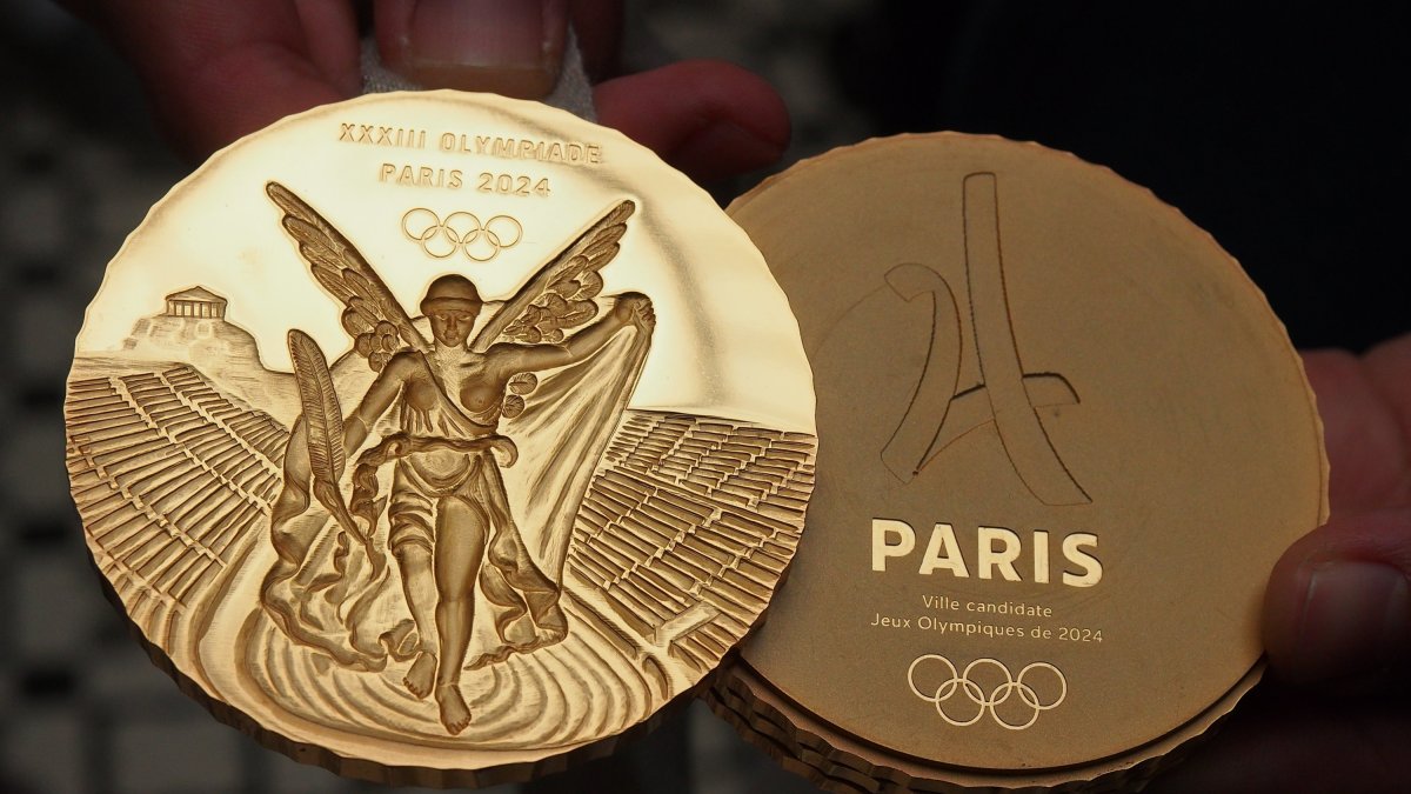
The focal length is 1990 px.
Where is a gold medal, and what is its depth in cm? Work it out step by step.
Location: (437, 436)
Edge pixels: (65, 414), (810, 454)
Size in the image = √((810 − 65)² + (454 − 414)²) = 746 px
Physical size ≈ 8.5 cm
Distance = focal length × physical size ÷ size in the image = 1990 × 8.5 ÷ 746 = 22.7 cm
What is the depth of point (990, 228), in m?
0.256
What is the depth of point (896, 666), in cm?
22.7
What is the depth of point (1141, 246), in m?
0.257
